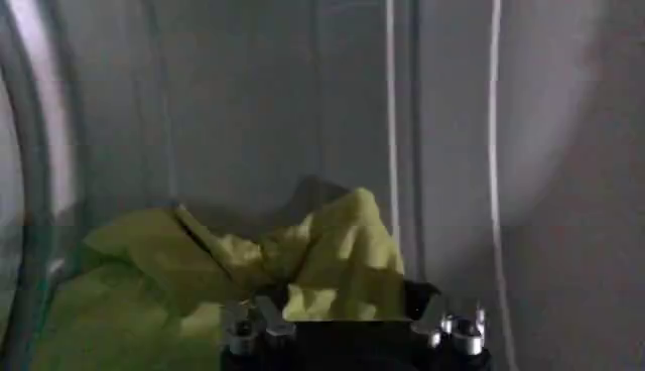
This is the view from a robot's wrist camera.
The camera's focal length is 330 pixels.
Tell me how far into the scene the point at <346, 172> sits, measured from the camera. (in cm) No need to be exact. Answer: 18
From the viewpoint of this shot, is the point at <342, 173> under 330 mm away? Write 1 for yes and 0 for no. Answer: 1
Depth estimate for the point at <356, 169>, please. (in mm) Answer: 185
